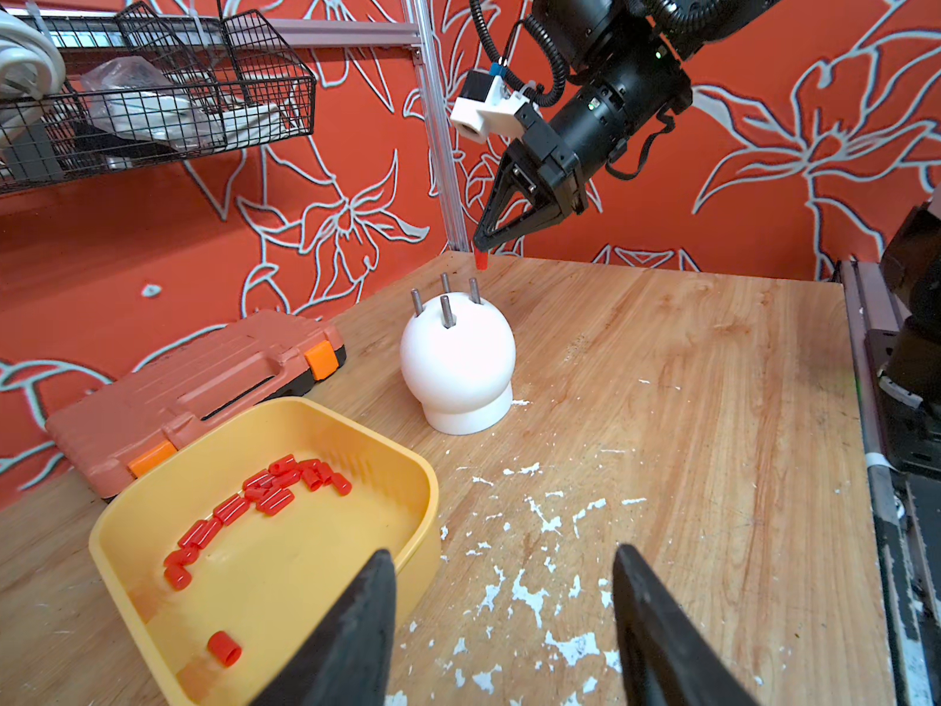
**Question:** How far in front of the tool tip does the shallow yellow plastic tray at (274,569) sit along the gripper's pointing direction, ignoring sideways offset? Round it.
**Answer:** about 14 centimetres

**Question:** Relative to the TCP, is the shallow yellow plastic tray off to the right? True or false?
**Answer:** false

**Question:** Does pointing the jaws straight at the shallow yellow plastic tray require an upward or a downward shift in the gripper camera image?
**Answer:** down

